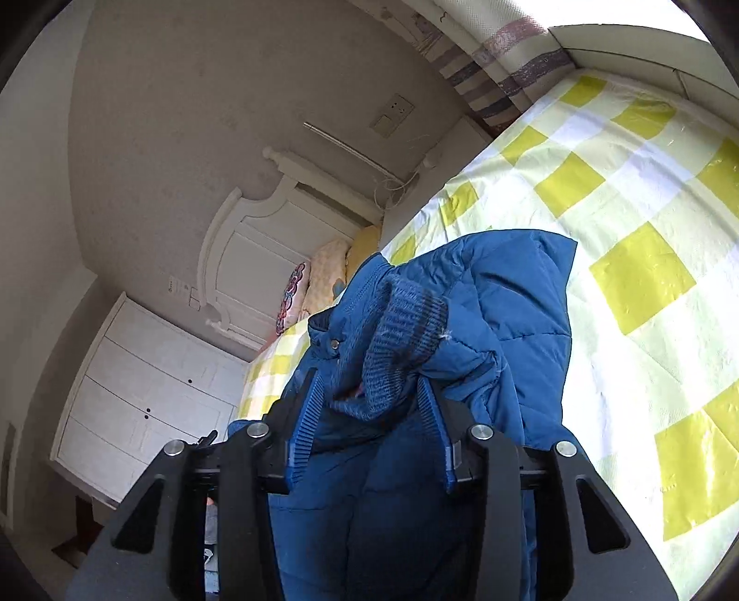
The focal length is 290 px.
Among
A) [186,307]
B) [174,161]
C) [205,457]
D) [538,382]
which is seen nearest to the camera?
[205,457]

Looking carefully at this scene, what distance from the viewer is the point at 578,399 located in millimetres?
118

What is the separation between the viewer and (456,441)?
7.3 cm

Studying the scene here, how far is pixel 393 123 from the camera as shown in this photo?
939mm

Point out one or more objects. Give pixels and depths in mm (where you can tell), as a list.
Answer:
- yellow-and-white checked bedspread (648,194)
- blue quilted jacket (505,300): 150 mm

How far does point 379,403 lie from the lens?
0.415ft

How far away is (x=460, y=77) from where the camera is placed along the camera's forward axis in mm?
545

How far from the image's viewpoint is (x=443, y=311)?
114 mm

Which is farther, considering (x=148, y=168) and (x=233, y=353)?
(x=233, y=353)

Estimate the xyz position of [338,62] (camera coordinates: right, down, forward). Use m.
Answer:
(-0.115, -0.854, 0.765)

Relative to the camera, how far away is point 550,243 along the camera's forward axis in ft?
0.52

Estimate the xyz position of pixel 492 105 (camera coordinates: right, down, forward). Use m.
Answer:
(0.315, -0.505, 0.564)

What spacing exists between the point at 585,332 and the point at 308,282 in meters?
1.20

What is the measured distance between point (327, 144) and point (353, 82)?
0.933ft

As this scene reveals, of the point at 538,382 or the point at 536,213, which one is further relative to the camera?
the point at 536,213

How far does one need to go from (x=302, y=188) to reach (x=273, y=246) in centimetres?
38.6

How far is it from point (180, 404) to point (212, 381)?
15.05 inches

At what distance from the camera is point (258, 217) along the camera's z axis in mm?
1272
